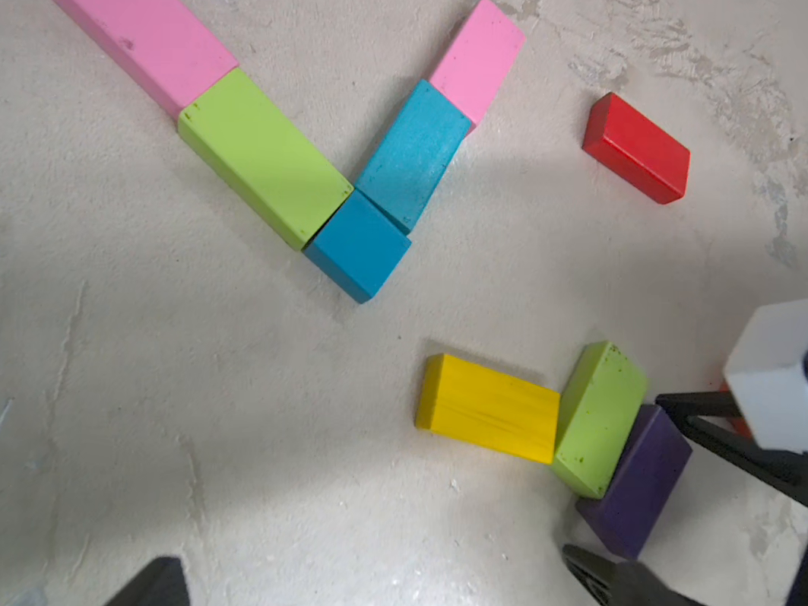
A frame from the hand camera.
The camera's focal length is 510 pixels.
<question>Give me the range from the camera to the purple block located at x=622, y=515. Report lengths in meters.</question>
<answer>Approximately 0.22 m.</answer>
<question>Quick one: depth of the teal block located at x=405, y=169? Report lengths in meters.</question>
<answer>Looks like 0.21 m.</answer>
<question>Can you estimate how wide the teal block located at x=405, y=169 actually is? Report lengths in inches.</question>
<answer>About 1 in.</answer>
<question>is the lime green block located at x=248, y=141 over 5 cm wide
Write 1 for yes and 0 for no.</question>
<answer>0</answer>
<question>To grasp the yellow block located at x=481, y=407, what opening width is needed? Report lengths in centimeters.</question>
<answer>Around 3 cm, I'd say.</answer>
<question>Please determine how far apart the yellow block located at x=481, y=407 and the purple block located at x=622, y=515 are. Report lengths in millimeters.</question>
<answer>About 81 mm, straight-line.</answer>
